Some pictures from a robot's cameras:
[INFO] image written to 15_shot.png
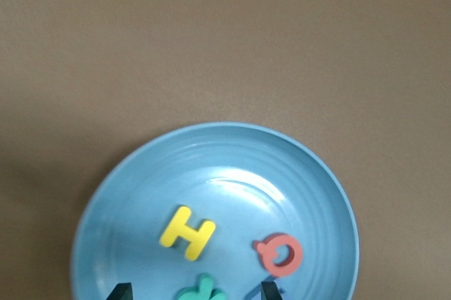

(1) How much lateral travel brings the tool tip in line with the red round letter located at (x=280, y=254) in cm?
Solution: 5.9 right
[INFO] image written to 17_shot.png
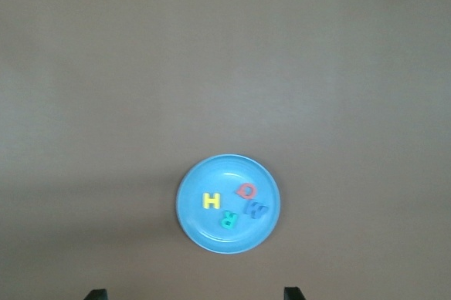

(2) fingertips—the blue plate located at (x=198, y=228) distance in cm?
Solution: 43.5
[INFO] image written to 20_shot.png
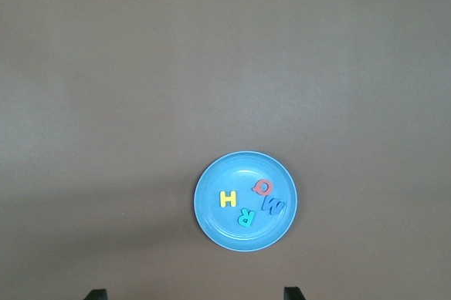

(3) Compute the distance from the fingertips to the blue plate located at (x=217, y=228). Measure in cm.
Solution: 43.2
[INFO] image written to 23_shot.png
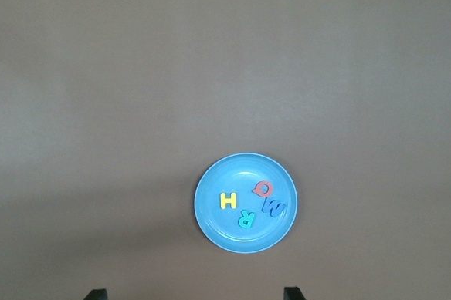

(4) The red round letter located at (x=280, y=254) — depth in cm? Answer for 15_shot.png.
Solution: 22.6
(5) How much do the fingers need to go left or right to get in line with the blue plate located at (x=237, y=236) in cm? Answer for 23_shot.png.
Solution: 5.8 right
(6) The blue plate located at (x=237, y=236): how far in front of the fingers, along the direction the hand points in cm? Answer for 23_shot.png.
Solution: 42.4
